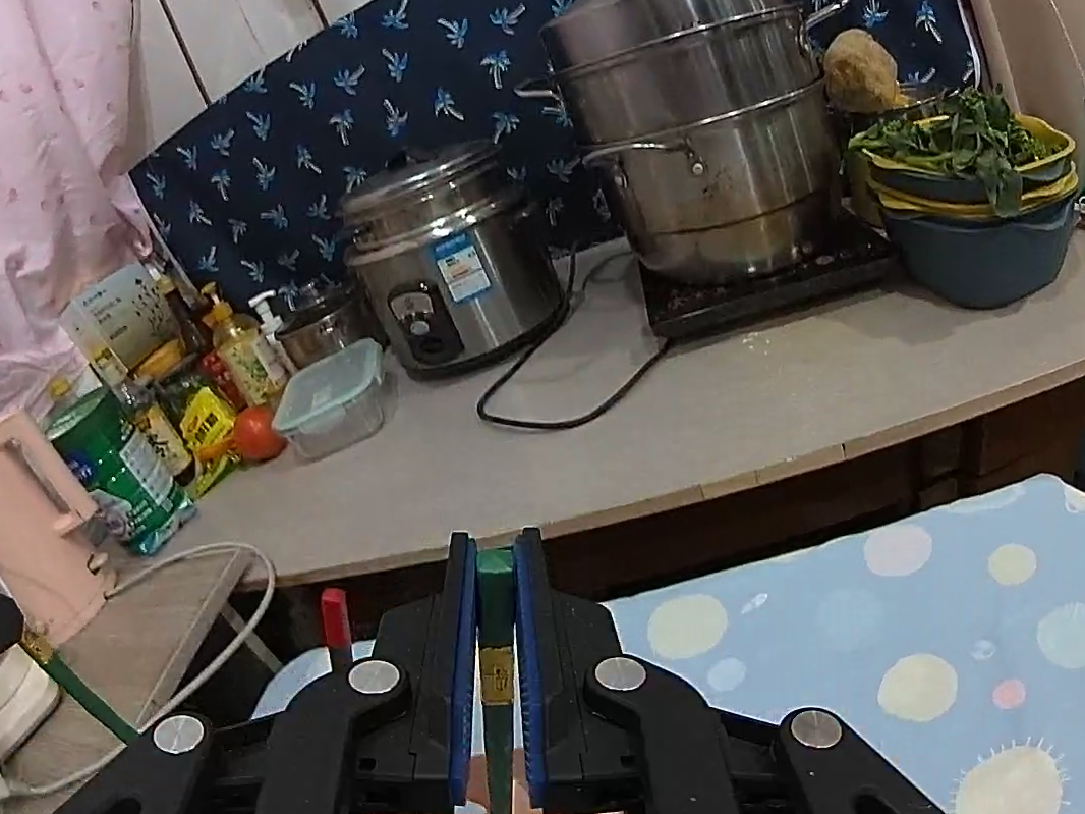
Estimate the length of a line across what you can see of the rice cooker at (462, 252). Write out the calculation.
True size ≈ 23.8 cm
Opposite edges: (370, 303), (537, 212)
Size in the image = √((537 − 370)² + (303 − 212)²) = 190 px
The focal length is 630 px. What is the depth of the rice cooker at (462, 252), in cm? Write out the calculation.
Depth = focal length × true size ÷ size in the image = 630 × 23.8 ÷ 190 = 78.9 cm
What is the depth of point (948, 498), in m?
0.581
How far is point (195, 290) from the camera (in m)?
1.100
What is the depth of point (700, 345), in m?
0.629
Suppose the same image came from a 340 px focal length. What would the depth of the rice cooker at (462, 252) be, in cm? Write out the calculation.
Depth = focal length × true size ÷ size in the image = 340 × 23.8 ÷ 190 = 42.6 cm
